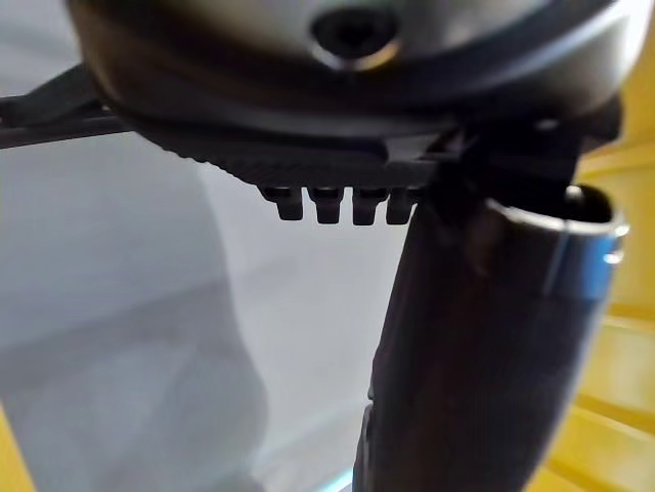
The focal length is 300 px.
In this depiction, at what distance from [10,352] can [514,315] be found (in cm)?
83.9

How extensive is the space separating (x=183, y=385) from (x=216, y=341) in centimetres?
11.3

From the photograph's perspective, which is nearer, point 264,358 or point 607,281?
point 607,281

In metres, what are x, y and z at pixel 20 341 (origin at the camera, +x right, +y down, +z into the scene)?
(-0.604, 0.149, 0.565)

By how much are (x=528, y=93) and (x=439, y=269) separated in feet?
0.09

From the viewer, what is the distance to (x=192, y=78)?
0.04 meters

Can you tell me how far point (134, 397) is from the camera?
64.3 centimetres

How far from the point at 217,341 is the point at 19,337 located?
1.154 ft

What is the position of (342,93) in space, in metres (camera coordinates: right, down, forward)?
(0.000, -0.022, 0.039)

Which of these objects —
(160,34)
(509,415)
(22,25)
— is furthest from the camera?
(22,25)

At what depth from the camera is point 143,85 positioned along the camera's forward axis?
3.9cm

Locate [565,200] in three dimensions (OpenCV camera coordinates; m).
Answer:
(0.034, -0.010, 0.047)

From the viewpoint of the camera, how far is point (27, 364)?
1.866ft

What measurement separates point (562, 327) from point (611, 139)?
0.03 m

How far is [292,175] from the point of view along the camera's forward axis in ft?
0.19

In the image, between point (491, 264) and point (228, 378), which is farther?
point (228, 378)

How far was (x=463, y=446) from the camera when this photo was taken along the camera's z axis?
60 mm

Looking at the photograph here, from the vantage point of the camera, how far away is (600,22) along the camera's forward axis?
0.118 ft

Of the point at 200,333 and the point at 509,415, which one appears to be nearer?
the point at 509,415

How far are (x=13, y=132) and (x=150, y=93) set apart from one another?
0.42 meters

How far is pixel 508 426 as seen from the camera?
0.189ft

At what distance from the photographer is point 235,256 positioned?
0.72 metres

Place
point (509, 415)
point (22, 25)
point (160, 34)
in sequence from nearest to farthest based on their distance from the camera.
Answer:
point (160, 34)
point (509, 415)
point (22, 25)
